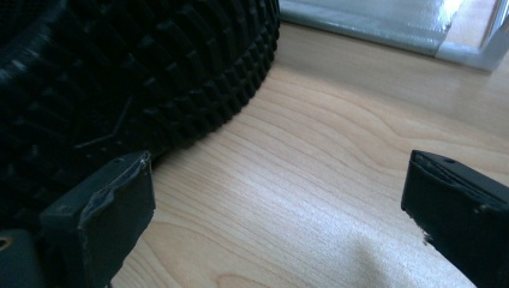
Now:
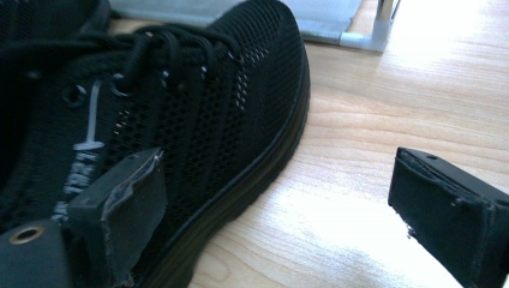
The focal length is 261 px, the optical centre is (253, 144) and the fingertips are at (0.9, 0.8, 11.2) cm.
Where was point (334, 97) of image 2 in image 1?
[431, 121]
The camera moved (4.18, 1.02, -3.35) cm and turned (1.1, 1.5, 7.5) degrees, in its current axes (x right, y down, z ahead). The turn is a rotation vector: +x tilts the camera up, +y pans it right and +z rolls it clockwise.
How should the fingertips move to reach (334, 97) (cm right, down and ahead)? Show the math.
In image 1: (431, 121)
Lens distortion: small
With the camera's turn undone = (431, 121) rotated by (-1.1, -1.5, -7.5) degrees = (417, 104)
Shift in x = 417 - 334 = 83 px
Pixels from centre = 417 - 253 = 164 px
Depth = (focal length · move right - pixels from centre · move ahead) / shift = (261 · 4.18 - 164 · (-3.35)) / 83 = (1090.98 - (-549.4)) / 83 = 1640.38 / 83 = 19.8 cm
Right of the camera = (x - centre x) · depth / focal length = (334 - 253) · 19.8 / 261 = 6.1 cm
Down from the camera = (y - centre y) · depth / focal length = (97 - 144) · 19.8 / 261 = -3.6 cm
From the fingertips = (right, down, depth) - fingertips = (6.1, -3.6, 19.8) - (0.9, 0.8, 11.2) = (5.2, -4.4, 8.6) cm
If I closed now, would that point be between the fingertips? no
